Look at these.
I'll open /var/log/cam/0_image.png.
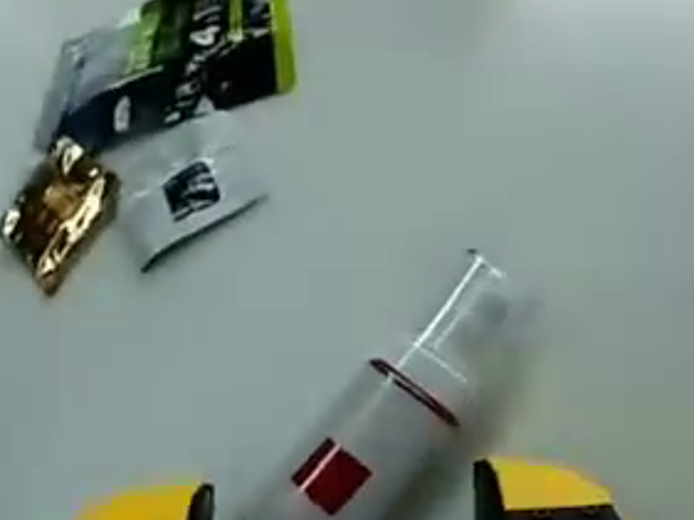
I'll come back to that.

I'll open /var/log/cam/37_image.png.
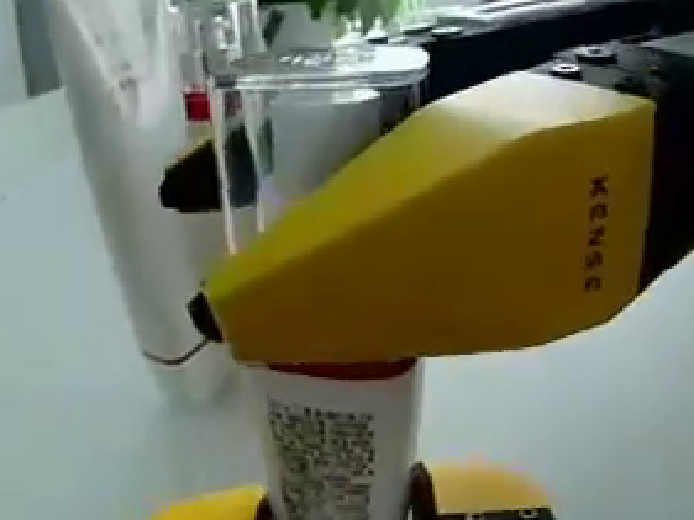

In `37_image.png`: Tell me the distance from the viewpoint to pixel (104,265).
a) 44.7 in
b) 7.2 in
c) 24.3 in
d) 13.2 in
d

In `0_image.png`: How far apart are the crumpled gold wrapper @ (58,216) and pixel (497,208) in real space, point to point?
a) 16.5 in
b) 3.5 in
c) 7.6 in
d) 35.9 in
c

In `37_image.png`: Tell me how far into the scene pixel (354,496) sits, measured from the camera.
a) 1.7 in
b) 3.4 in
b

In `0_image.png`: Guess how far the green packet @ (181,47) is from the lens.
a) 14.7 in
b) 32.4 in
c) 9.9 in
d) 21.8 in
c

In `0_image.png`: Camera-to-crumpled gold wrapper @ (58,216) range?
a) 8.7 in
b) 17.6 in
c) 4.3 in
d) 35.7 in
a

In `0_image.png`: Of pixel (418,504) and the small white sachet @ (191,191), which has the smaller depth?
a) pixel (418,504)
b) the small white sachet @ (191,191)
a

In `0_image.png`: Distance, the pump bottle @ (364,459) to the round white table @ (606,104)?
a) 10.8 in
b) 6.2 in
b

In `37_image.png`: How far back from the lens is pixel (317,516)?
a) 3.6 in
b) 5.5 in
a

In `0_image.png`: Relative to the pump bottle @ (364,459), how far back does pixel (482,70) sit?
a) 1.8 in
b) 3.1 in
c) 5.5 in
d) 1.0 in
b

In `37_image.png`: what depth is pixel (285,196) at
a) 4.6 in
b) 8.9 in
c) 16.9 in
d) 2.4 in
d

